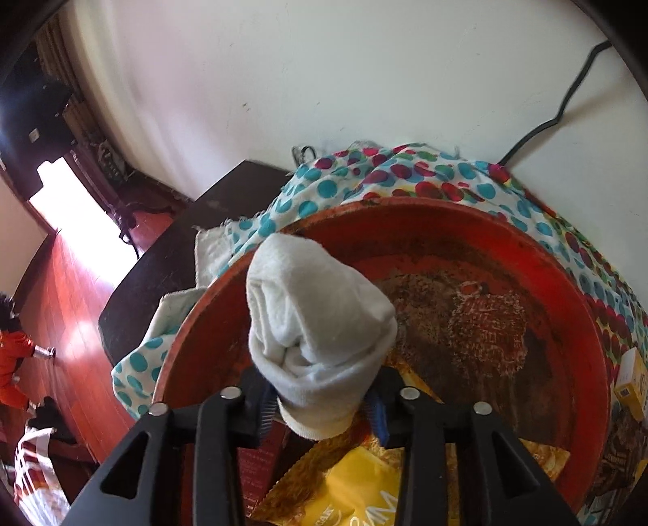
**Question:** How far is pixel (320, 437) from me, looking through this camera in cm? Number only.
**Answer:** 8.9

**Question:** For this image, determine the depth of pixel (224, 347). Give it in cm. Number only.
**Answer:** 14.7

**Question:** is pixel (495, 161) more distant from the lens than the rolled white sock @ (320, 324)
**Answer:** yes

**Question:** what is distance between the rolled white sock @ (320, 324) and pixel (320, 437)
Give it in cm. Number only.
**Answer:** 5.6

